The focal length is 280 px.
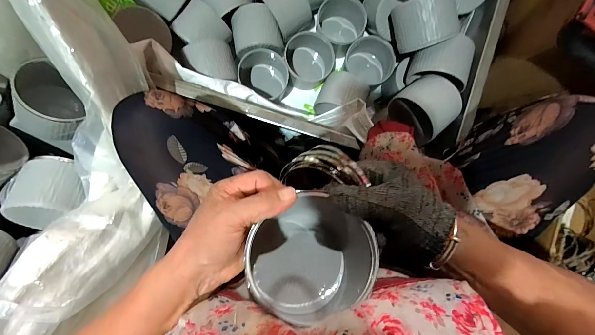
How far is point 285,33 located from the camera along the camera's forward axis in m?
0.607

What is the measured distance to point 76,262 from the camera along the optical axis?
0.332 m

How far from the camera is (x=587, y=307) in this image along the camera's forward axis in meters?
0.228

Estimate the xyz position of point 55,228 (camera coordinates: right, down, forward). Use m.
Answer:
(-0.285, 0.072, 0.330)

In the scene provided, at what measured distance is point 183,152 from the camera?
1.084ft

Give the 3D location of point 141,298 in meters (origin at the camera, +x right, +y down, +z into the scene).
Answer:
(-0.128, 0.108, 0.230)

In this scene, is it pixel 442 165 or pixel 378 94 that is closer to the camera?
pixel 442 165

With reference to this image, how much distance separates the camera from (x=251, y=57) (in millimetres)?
596

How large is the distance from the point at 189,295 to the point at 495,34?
2.128ft

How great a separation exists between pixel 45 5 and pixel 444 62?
1.902ft

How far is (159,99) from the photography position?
0.324 metres

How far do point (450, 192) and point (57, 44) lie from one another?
0.500 m

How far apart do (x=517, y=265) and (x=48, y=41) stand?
21.26 inches

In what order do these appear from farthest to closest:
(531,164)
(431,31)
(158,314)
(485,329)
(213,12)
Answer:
1. (213,12)
2. (431,31)
3. (531,164)
4. (158,314)
5. (485,329)

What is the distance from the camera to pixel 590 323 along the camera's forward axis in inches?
8.83

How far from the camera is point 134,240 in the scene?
39.2cm

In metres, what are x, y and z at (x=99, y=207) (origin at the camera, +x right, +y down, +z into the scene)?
(-0.267, 0.054, 0.378)

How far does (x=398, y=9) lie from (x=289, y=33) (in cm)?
22.5

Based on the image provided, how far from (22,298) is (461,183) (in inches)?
19.83

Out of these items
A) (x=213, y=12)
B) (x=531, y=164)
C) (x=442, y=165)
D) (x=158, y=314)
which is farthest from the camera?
(x=213, y=12)

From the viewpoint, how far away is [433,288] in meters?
0.202

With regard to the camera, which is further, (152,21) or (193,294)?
(152,21)

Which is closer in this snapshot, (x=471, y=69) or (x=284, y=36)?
(x=471, y=69)
